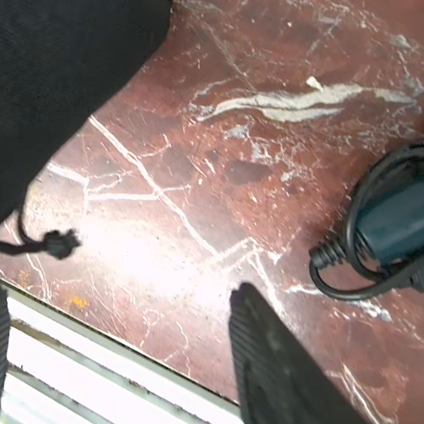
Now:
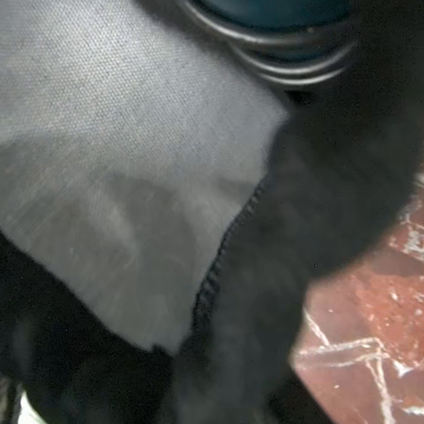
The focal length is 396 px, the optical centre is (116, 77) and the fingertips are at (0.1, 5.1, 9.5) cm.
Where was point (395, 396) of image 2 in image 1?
[275, 281]
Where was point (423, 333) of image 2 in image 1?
[282, 222]
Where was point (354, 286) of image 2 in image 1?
[224, 200]
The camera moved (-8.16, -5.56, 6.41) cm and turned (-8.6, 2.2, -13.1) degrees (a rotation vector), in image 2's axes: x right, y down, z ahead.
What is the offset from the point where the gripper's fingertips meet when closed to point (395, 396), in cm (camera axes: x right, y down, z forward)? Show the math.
Match in image 1: (275, 281)
Lens distortion: small
Corrected for the turn = (275, 281) rotated by (8.6, -2.2, 13.1) degrees = (208, 235)
Parallax in x = 208 − 395 = -187 px
Pixels from centre = 208 − 116 = 92 px
Depth = (focal length × move right − pixels from centre × move ahead) ÷ parallax = (396 × (-8.16) − 92 × 6.41) ÷ (-187) = (-3231.36 − 589.72) ÷ (-187) = -3821.08 ÷ (-187) = 20.4 cm
Right of the camera ≈ 14.4 cm
Down from the camera ≈ 15.3 cm
From the fingertips = (right, down, depth) − fingertips = (14.4, 15.3, 20.4) − (0.1, 5.1, 9.5) = (14.3, 10.2, 10.9) cm
Between the fingers? no
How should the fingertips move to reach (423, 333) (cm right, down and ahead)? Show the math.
Match in image 1: (282, 222)
Lens distortion: small
Corrected for the turn = (282, 222) rotated by (8.6, -2.2, 13.1) degrees = (229, 186)
Parallax in x = 229 − 423 = -194 px
Pixels from centre = 229 − 116 = 113 px
Depth = (focal length × move right − pixels from centre × move ahead) ÷ parallax = (396 × (-8.16) − 113 × 6.41) ÷ (-194) = (-3231.36 − 724.33) ÷ (-194) = -3955.69 ÷ (-194) = 20.4 cm
Right of the camera ≈ 15.9 cm
Down from the camera ≈ 12.3 cm
From the fingertips = (right, down, depth) − fingertips = (15.9, 12.3, 20.4) − (0.1, 5.1, 9.5) = (15.8, 7.2, 10.9) cm
Between the fingers? no
